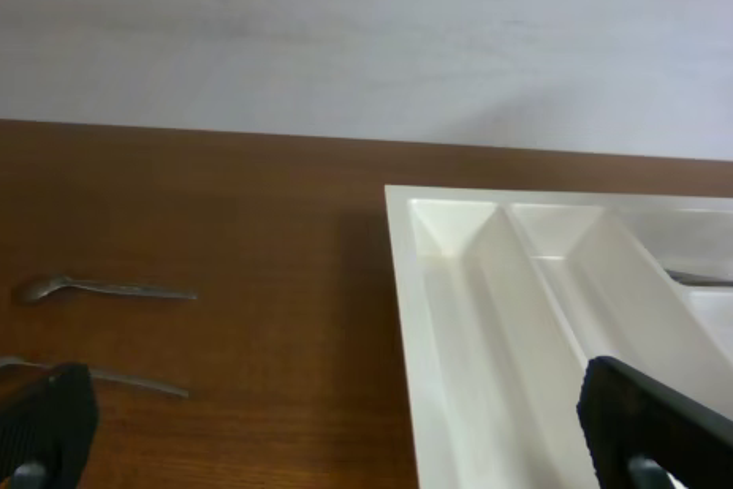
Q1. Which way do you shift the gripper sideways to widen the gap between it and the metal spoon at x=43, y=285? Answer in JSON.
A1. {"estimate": "right"}

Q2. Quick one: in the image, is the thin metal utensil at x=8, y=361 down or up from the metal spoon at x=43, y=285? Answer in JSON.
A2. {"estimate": "down"}

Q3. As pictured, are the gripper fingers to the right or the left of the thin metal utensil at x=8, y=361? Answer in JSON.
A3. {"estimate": "right"}

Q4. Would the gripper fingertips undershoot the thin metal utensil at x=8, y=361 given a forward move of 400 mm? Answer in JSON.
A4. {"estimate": false}

